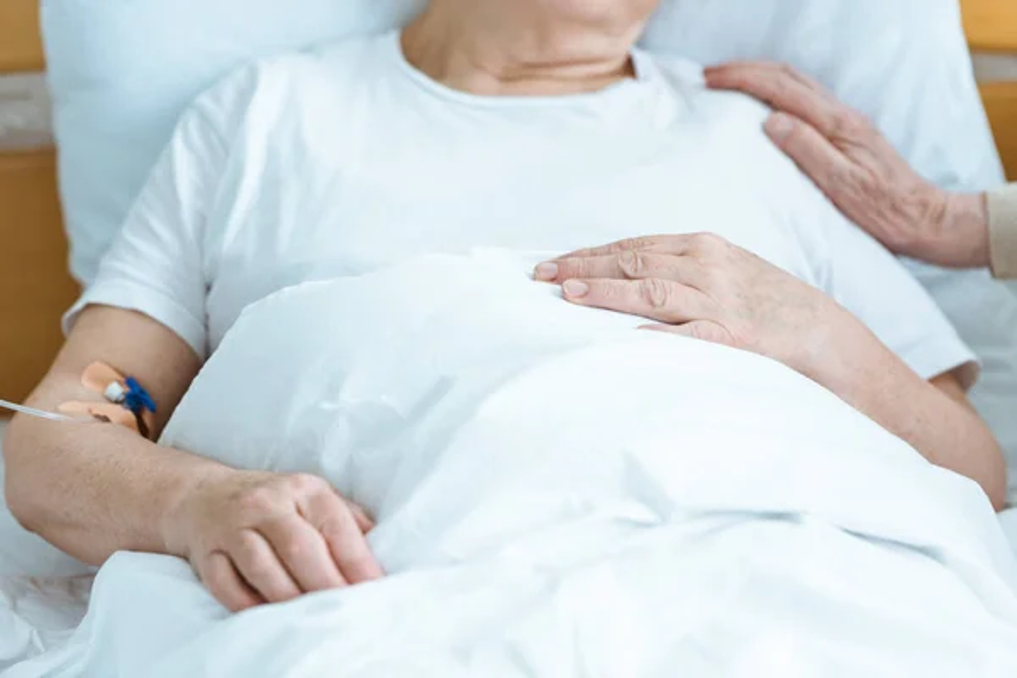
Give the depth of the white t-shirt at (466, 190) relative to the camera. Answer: 121.7 cm
